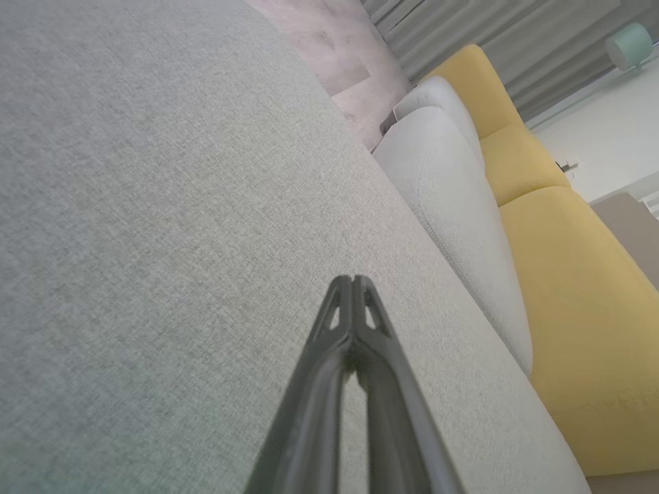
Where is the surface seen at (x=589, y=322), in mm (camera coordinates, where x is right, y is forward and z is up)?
(672, 807, -196)

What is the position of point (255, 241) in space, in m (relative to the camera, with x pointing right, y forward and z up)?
(-0.041, 0.189, 0.003)

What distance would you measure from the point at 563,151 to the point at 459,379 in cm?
261.2

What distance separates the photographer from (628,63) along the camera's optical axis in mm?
2333

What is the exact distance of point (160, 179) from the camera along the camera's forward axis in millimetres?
165

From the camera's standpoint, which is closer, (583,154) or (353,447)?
(353,447)

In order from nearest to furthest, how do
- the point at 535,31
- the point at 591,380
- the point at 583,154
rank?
the point at 591,380 < the point at 583,154 < the point at 535,31

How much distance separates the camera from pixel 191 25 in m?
0.251

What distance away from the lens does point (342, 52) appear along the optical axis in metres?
1.869

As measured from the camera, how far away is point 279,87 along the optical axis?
30.1cm

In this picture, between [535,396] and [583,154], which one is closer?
[535,396]

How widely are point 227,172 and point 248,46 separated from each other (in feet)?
0.542

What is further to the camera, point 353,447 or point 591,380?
point 591,380

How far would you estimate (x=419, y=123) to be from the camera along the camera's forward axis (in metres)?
1.192

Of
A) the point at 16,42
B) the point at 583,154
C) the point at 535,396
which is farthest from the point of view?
the point at 583,154

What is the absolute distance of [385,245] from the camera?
30.2 centimetres

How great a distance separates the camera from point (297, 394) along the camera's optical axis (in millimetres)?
64

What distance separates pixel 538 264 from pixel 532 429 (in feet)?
2.884

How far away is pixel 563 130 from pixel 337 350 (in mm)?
3193

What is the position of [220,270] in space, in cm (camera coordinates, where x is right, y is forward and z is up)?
(-5.2, 16.5, -1.2)

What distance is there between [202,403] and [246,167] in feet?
0.447

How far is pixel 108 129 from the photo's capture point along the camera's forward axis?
0.158 meters

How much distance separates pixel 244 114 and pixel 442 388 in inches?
10.07
